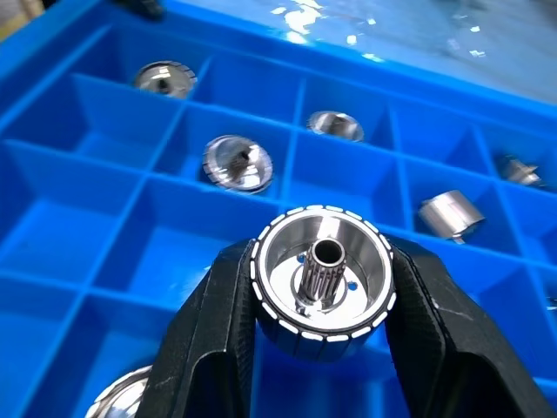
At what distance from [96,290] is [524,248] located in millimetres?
166

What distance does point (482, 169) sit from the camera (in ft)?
0.57

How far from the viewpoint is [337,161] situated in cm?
16.8

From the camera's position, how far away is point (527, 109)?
0.18m

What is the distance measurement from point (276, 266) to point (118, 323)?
64 mm

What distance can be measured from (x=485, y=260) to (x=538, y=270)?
23 mm

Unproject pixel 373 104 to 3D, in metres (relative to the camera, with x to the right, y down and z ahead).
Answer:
(0.055, -0.060, 0.189)

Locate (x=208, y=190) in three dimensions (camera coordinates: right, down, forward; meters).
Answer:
(-0.026, -0.008, 0.133)

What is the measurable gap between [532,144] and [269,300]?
198mm

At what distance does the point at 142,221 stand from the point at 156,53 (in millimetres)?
102

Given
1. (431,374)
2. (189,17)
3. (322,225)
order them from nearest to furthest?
(431,374)
(322,225)
(189,17)

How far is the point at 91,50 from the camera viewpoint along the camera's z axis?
167 mm

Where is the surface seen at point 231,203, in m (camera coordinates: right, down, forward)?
(-0.017, -0.003, 0.136)

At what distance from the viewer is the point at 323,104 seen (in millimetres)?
194

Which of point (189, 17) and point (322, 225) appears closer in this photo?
point (322, 225)

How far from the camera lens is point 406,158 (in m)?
0.16

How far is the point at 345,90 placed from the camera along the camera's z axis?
0.613 ft

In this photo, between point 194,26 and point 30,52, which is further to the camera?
point 194,26

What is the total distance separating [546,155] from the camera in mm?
196

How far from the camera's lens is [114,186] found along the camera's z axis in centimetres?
13.8

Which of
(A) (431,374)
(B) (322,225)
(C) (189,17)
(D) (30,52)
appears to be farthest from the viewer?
(C) (189,17)

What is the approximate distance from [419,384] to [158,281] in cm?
10.4

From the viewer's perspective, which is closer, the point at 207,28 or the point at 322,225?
the point at 322,225
